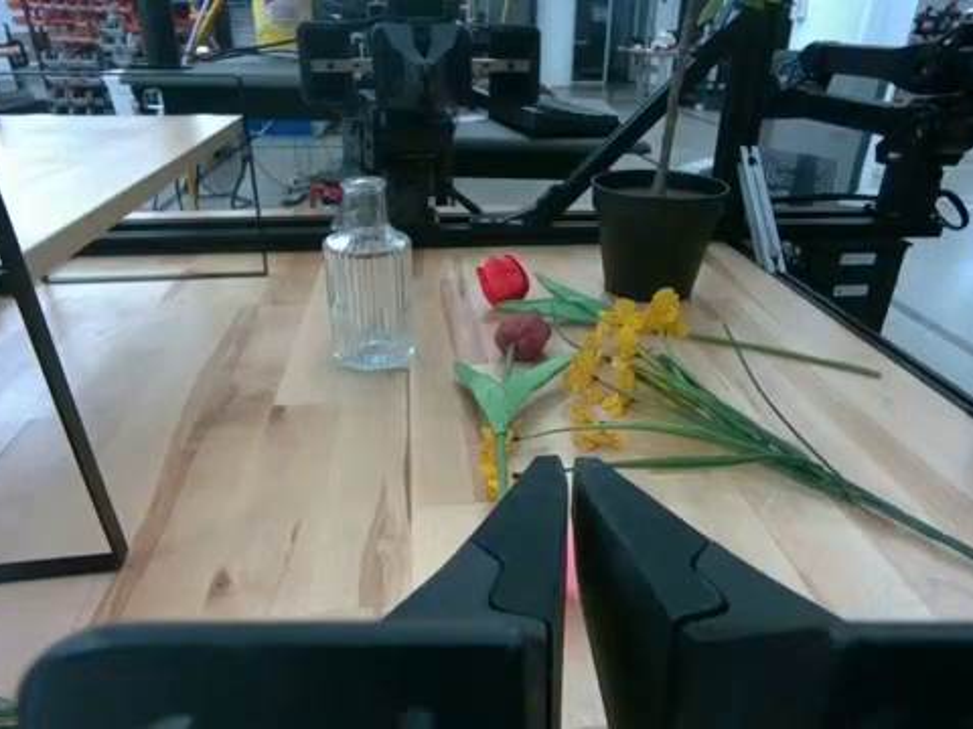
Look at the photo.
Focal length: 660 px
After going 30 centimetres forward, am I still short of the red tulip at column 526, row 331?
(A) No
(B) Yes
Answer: B
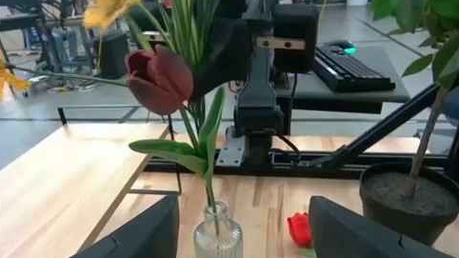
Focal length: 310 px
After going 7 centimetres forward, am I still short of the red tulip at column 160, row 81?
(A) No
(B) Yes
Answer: B
